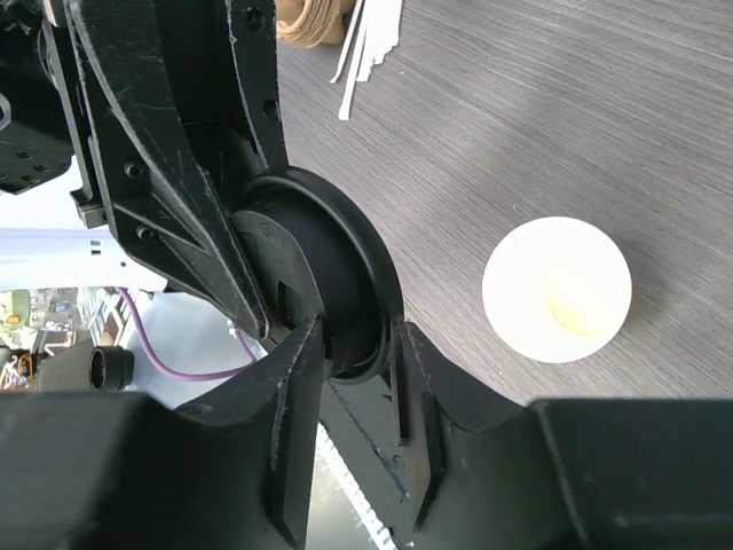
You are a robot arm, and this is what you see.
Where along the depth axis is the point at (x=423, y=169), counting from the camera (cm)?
45.2 cm
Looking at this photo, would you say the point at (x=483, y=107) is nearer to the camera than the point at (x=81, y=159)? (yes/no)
no
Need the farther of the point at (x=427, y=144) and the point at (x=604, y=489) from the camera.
the point at (x=427, y=144)
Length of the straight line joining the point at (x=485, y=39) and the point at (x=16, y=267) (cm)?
48.1 cm
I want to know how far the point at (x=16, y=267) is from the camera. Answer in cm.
40.6 cm
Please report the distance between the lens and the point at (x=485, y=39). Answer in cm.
41.6 cm
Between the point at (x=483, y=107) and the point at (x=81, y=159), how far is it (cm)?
34.0 cm
